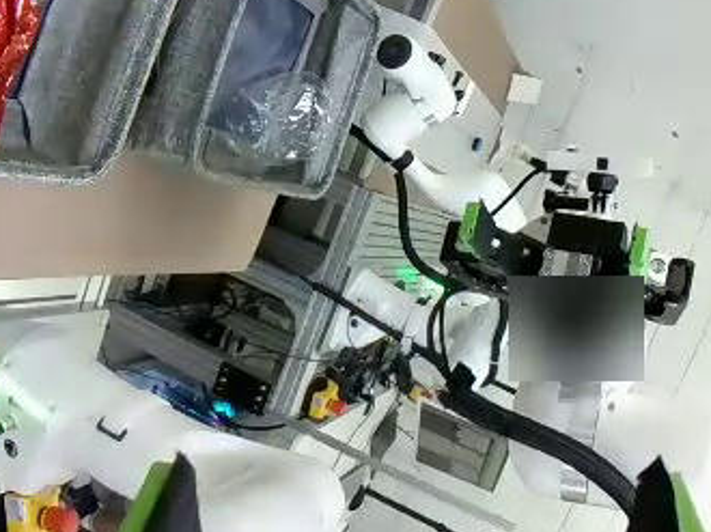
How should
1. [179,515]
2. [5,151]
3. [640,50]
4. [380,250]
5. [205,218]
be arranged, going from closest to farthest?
[179,515] < [5,151] < [205,218] < [380,250] < [640,50]

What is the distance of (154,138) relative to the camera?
0.616 meters

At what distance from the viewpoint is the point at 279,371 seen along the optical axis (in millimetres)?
1968

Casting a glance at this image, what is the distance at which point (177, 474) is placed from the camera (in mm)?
134

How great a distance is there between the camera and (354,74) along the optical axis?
2.783ft

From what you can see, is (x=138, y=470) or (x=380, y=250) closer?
(x=138, y=470)

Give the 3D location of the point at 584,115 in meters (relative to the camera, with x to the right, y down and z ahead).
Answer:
(1.063, -0.707, 3.494)

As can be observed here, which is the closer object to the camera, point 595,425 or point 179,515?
point 179,515

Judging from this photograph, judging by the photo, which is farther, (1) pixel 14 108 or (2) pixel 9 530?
(2) pixel 9 530

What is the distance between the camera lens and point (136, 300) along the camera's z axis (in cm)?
219.0

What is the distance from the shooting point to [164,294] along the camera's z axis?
2.255 metres

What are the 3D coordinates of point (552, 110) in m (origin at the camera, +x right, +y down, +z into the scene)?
(0.924, -0.734, 3.560)

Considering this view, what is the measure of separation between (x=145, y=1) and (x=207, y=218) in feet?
1.179

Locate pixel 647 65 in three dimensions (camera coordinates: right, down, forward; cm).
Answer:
(133.3, -92.7, 334.6)

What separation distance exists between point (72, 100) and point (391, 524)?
3502 mm

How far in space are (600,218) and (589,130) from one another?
3.176m

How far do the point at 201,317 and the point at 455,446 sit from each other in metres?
1.021

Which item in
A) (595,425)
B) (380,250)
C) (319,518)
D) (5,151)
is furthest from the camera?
(380,250)

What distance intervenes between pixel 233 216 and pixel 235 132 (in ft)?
0.406

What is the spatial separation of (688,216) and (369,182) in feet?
6.503

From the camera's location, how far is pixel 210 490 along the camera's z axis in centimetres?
72.9

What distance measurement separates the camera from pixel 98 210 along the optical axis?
0.656 m

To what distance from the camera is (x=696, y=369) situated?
3282 mm
